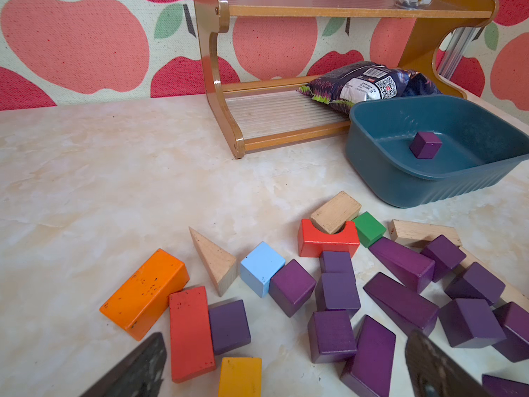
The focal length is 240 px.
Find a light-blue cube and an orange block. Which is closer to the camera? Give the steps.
Light-blue cube: pixel (262, 262), depth ~ 21.1 cm
Orange block: pixel (139, 301), depth ~ 18.1 cm
Depths: 18.1 < 21.1
Closer to the camera: orange block
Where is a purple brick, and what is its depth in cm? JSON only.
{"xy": [368, 369], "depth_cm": 17.4}
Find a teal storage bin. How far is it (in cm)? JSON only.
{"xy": [485, 146], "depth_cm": 36.1}
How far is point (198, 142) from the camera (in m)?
0.361
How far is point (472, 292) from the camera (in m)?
0.219
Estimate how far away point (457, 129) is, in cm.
39.3
